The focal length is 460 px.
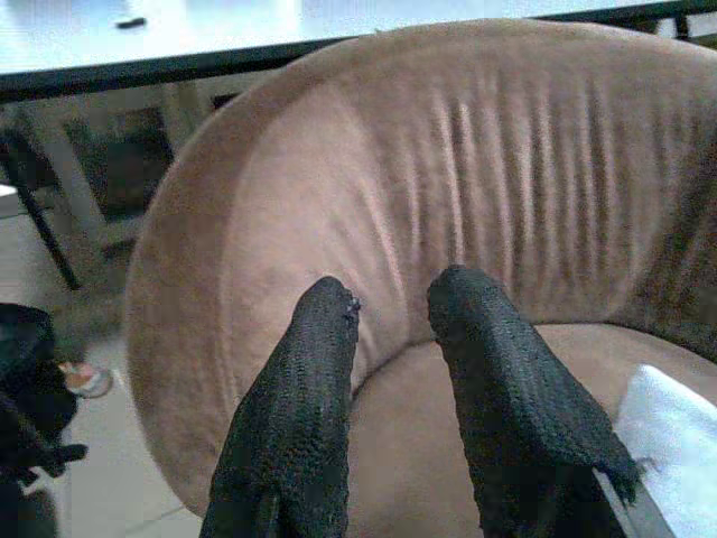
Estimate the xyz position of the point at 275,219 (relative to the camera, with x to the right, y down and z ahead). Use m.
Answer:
(-0.076, -0.042, 0.391)

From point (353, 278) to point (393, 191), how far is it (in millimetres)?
109

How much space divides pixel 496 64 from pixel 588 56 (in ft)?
0.383

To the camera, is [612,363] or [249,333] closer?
[249,333]

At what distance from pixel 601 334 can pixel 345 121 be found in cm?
44.9

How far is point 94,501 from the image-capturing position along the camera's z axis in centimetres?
81.0

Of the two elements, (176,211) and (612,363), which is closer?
(176,211)

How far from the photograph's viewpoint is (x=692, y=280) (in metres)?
0.565

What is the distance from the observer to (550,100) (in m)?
0.534

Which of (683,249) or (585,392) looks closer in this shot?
(585,392)

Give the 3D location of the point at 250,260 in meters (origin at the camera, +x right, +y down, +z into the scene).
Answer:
(-0.090, -0.006, 0.363)

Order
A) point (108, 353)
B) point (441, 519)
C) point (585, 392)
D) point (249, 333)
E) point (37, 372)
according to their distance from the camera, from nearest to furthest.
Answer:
point (585, 392)
point (249, 333)
point (441, 519)
point (37, 372)
point (108, 353)

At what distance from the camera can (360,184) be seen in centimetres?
47.3

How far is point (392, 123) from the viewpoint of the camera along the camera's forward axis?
49.3 cm

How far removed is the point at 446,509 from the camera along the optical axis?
421 millimetres

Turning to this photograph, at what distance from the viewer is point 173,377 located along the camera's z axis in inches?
12.84

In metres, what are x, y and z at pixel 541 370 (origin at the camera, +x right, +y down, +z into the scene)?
(0.026, 0.015, 0.065)

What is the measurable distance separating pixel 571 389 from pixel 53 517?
3.338 feet

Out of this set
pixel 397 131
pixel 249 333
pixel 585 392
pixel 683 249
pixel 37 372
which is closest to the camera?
pixel 585 392

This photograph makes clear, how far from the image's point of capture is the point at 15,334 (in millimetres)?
864

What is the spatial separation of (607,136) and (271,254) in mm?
429

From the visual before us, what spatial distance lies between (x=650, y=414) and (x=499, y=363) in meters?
0.372

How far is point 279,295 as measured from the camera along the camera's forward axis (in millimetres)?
374
